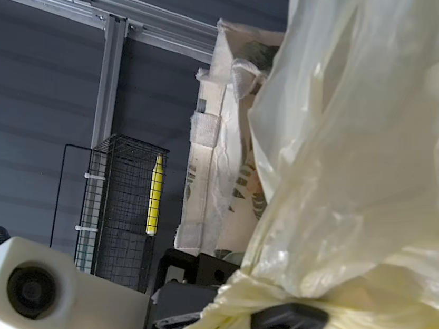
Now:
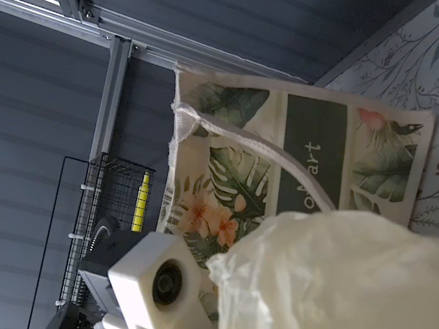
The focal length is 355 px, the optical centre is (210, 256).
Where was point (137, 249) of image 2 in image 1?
moved
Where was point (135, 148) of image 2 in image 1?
[138, 133]
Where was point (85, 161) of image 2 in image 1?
[87, 148]
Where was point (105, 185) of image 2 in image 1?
[112, 172]
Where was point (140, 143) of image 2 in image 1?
[142, 127]
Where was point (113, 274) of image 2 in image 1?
moved
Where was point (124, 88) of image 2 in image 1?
[121, 70]
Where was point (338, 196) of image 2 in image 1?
hidden
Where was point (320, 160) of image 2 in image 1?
hidden
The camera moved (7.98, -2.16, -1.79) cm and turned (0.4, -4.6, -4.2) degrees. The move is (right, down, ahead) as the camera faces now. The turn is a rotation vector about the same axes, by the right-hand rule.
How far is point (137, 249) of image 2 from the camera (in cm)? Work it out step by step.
Same point in image 1: it moved, so can't triangulate
Depth: about 15.4 cm
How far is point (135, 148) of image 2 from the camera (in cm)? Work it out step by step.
Same point in image 1: (138, 133)
Lens distortion: small, but non-square pixels can throw off triangulation
Depth: about 70.6 cm
